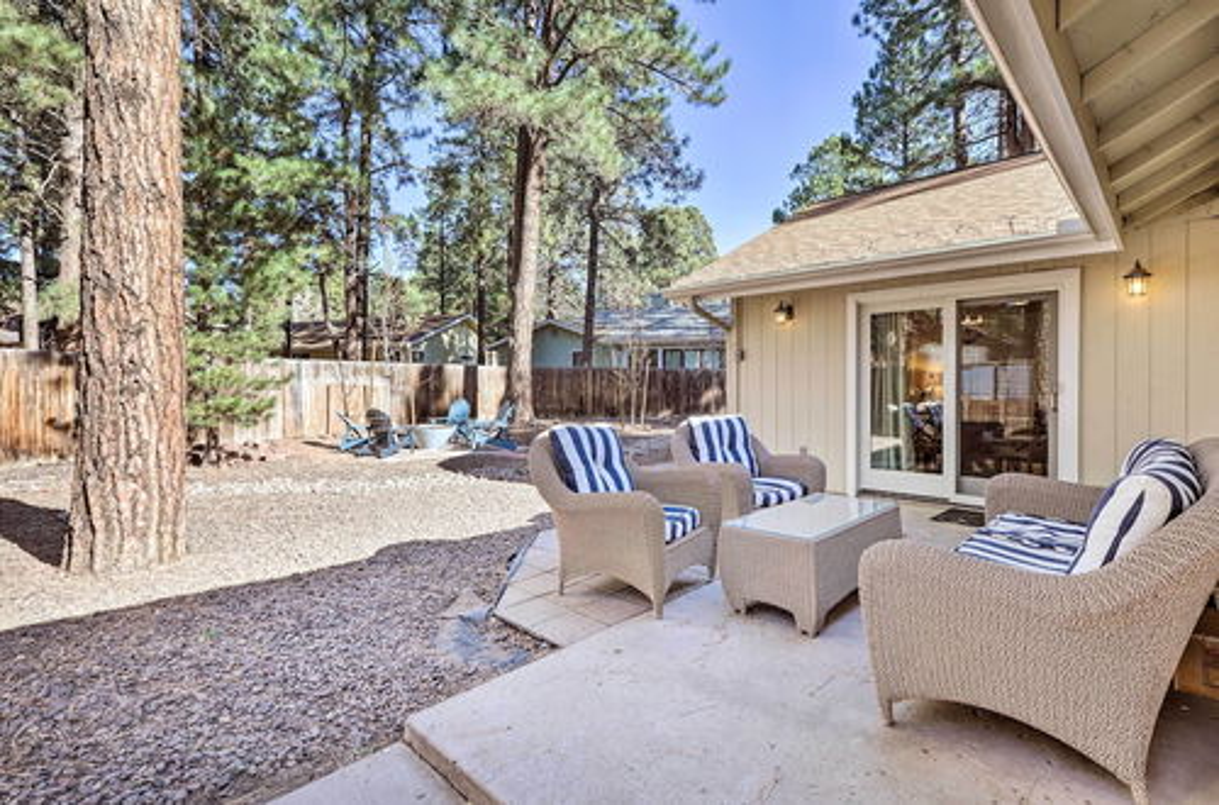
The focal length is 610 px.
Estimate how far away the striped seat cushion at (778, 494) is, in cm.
423.2
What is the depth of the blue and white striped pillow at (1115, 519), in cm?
181.5
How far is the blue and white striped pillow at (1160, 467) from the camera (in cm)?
222.1
